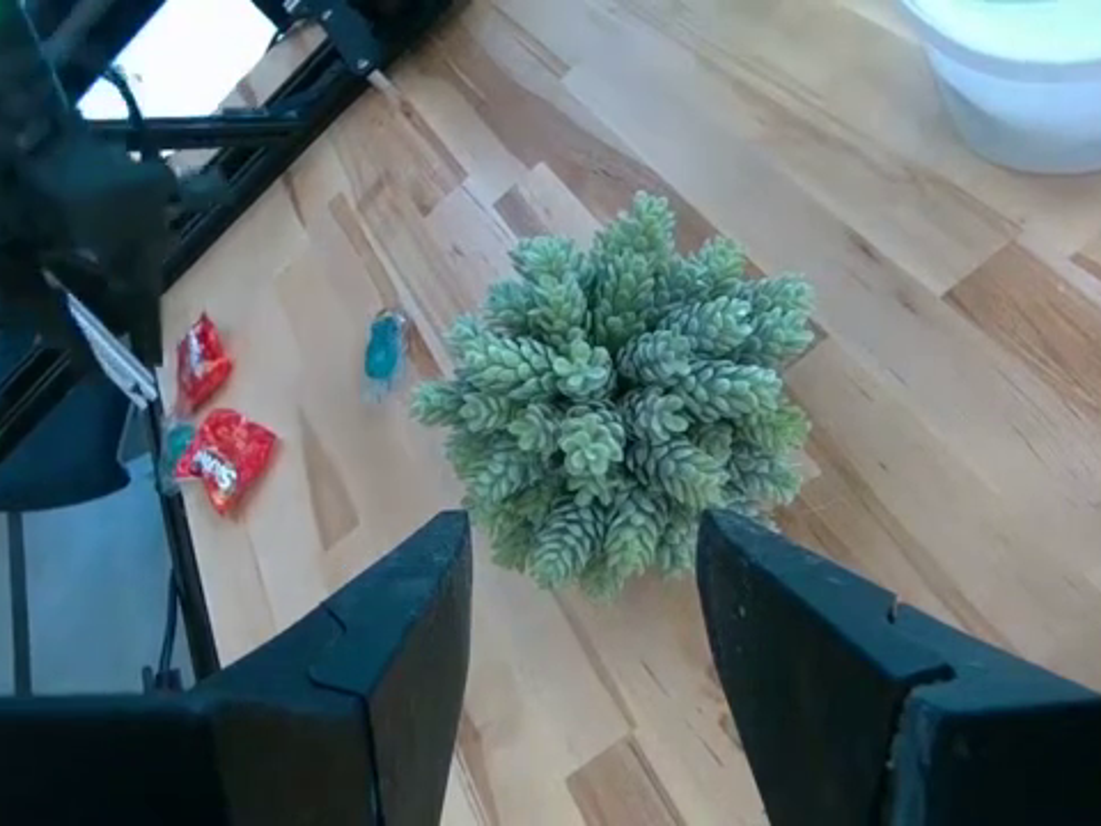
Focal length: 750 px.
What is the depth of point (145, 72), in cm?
94.3
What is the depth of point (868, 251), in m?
0.354
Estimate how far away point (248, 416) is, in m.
0.553
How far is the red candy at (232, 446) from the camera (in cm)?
53.8
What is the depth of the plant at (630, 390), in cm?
26.8
